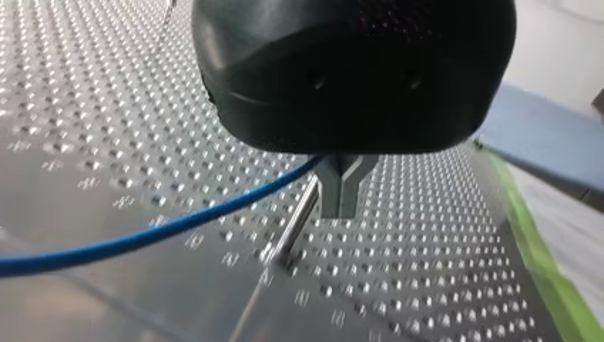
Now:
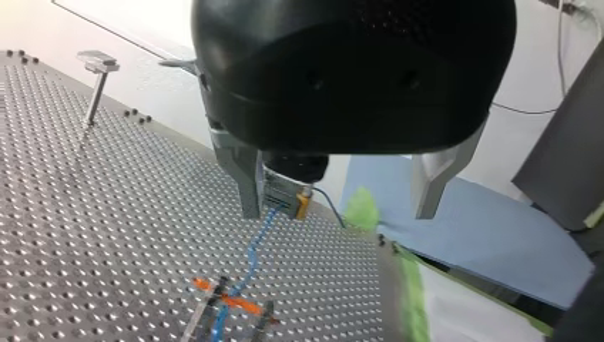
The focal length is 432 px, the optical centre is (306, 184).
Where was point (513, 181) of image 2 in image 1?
[594, 104]
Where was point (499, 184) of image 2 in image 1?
[577, 109]
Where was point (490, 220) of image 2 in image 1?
[574, 134]
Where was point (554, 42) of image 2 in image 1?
out of view
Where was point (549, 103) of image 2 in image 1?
out of view
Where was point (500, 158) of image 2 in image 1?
[580, 80]
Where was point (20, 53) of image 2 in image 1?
out of view
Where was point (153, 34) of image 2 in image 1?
out of view
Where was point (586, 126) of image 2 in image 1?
out of view
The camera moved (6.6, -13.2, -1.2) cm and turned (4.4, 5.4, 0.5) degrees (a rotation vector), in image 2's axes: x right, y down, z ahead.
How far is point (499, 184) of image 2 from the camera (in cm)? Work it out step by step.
Match in image 1: (577, 109)
Lens distortion: small
Corrected for the turn = (577, 109) rotated by (-4.4, -5.4, -0.5) degrees = (520, 144)
Disparity in y = 144 − 184 = -40 px
Pixels from centre = 144 − 184 = -40 px
Depth = (focal length × move down − pixels from centre × move ahead) ÷ disparity = (432 × (-13.2) − (-40) × (-1.2)) ÷ (-40) = (-5702.4 − 48) ÷ (-40) = -5750.4 ÷ (-40) = 143.8 cm
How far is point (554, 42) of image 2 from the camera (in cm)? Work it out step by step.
Match in image 1: out of view, so can't triangulate
Depth ≈ 131.6 cm
